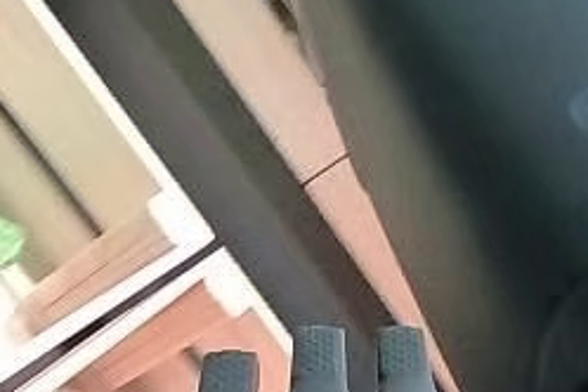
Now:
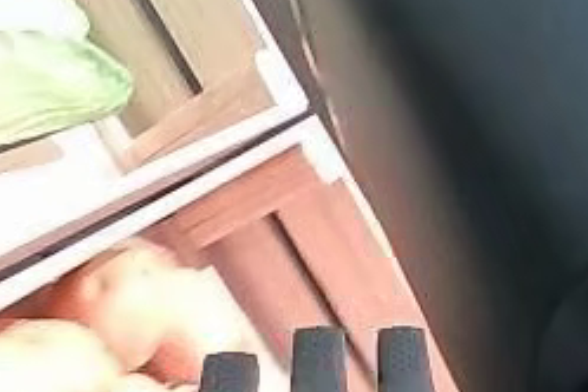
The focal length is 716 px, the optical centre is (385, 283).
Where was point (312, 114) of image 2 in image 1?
[220, 246]
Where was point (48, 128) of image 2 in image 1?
out of view
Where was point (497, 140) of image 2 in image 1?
on the gripper
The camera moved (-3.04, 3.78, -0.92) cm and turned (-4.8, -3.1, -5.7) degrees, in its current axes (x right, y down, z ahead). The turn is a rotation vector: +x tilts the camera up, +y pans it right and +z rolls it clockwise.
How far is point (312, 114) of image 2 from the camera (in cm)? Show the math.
Same point in image 1: (220, 246)
Lens distortion: small
Corrected for the turn = (220, 246) rotated by (4.8, 3.1, 5.7) degrees = (266, 172)
Disparity in y = 172 − 114 = 58 px
Pixels from centre = 172 − 283 = -111 px
Depth = (focal length × move down − pixels from centre × move ahead) / disparity = (716 × 3.78 − (-111) × (-0.92)) / 58 = (2706.48 − 102.12) / 58 = 2604.36 / 58 = 44.9 cm
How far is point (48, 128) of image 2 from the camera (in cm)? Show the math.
Same point in image 1: out of view, so can't triangulate
Depth ≈ 40.0 cm
